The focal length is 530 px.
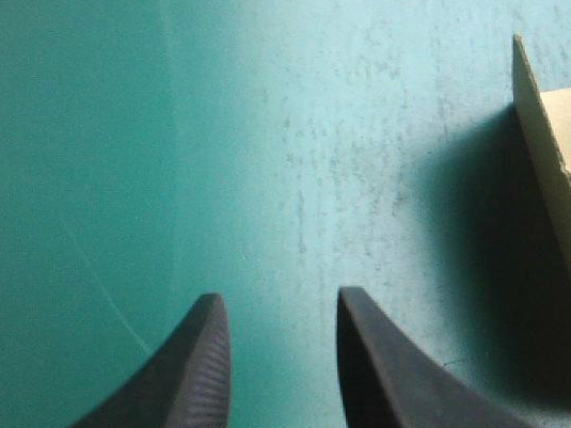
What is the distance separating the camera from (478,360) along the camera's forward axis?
0.286 metres

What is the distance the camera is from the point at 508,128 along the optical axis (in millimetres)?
317

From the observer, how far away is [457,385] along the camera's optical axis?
3.13 inches

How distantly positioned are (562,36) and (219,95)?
217 mm

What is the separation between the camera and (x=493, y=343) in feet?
0.945

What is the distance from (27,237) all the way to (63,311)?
4.6 centimetres

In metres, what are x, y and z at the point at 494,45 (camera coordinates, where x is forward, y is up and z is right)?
(0.329, 0.105, 0.130)

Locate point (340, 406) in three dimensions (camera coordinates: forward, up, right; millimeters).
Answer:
(278, -98, 28)

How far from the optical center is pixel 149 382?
0.082 m

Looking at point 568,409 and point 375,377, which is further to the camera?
point 568,409

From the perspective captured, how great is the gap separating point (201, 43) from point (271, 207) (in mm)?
113

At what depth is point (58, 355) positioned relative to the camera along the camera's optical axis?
27.7 cm

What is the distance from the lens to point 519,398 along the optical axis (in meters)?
0.282

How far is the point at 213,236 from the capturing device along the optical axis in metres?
0.294

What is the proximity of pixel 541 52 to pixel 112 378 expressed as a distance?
0.313 m

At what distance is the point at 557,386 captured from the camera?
11.20 inches

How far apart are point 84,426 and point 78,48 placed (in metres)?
0.294

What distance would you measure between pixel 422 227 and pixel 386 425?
0.773 feet

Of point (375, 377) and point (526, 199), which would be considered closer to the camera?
point (375, 377)

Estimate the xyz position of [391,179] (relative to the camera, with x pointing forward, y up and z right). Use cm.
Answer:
(30.6, 2.0, 6.1)
